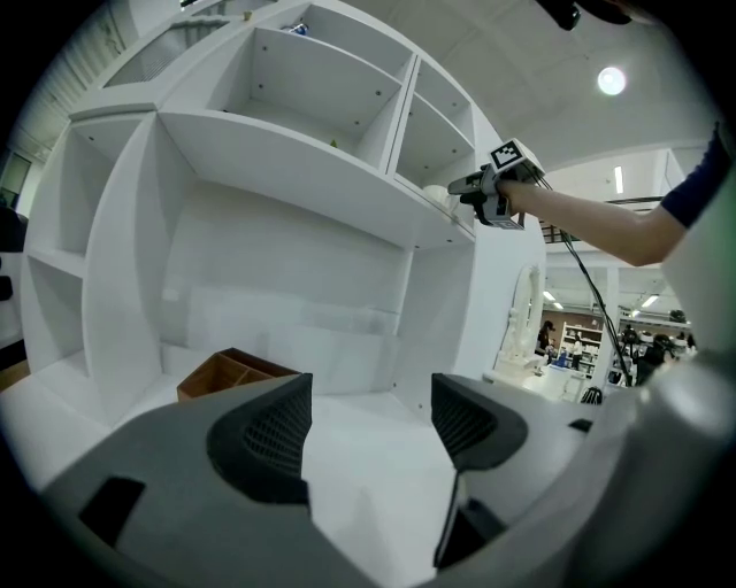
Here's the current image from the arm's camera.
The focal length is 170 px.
For this image, determine the depth of the spot at (477,356).
33.6 inches
What's the as-the-crow-flies distance from the spot at (516,369) to the spot at (477,356)?
15.0 inches
Relative to the camera, is the spot at (216,361) nearer than the spot at (309,360)? True or false?
True
Any idea how far the spot at (363,134) is from the spot at (216,361)?
27.9 inches
Find how much deeper the spot at (516,369) is than the spot at (422,381) in this image.
16.7 inches
